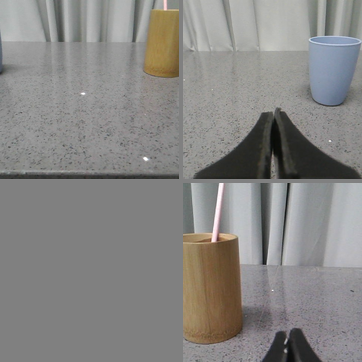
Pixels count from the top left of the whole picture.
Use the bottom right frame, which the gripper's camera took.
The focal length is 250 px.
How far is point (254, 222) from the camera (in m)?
0.664
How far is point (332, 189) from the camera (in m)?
0.667
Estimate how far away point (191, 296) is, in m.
0.295
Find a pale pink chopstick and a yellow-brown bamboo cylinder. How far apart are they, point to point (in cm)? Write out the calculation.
Pale pink chopstick: pixel (218, 206), depth: about 35.5 cm
Yellow-brown bamboo cylinder: pixel (208, 287), depth: about 29.2 cm
Offset across the image: about 11.4 cm
Depth offset = 35.5 - 29.2 = 6.3 cm
Total distance = sqrt(offset across the image^2 + depth offset^2) = sqrt(11.4^2 + 6.3^2) = 13.0 cm
